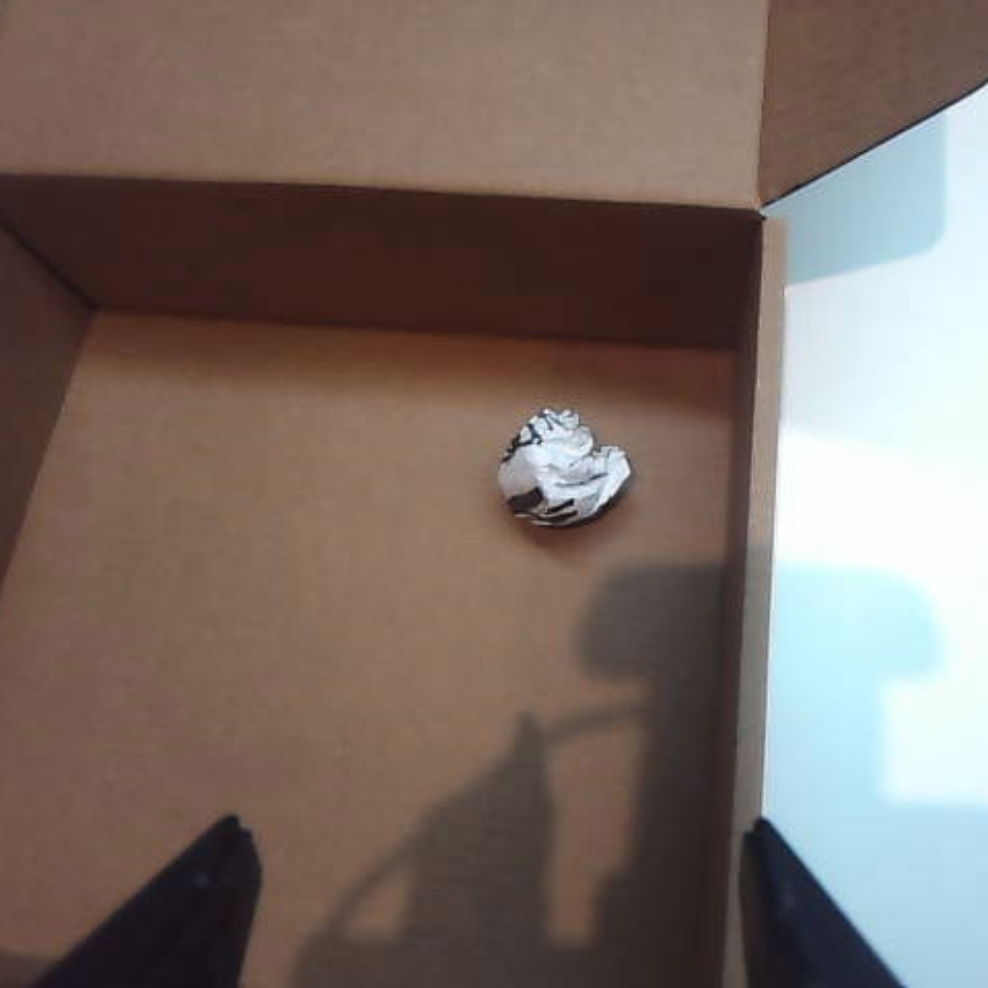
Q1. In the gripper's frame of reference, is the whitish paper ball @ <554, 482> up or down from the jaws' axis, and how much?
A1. down by 0.036 m

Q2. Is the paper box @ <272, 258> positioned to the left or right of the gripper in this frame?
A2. left

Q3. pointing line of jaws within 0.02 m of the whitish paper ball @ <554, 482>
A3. no

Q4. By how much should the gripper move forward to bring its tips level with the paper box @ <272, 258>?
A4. about 0.179 m

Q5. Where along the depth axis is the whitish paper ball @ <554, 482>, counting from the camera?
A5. about 0.229 m

